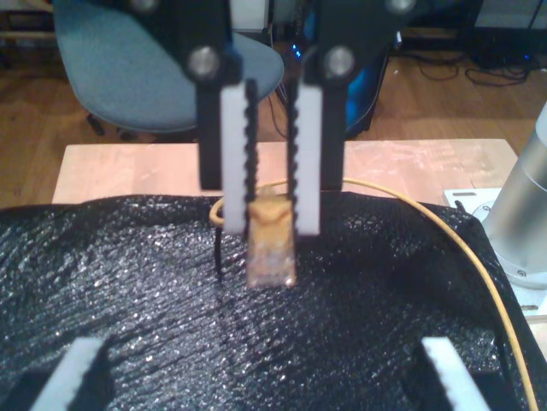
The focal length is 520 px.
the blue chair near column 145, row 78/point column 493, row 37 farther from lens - Point column 493, row 37.
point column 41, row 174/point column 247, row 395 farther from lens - Point column 41, row 174.
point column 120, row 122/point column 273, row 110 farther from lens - Point column 273, row 110.
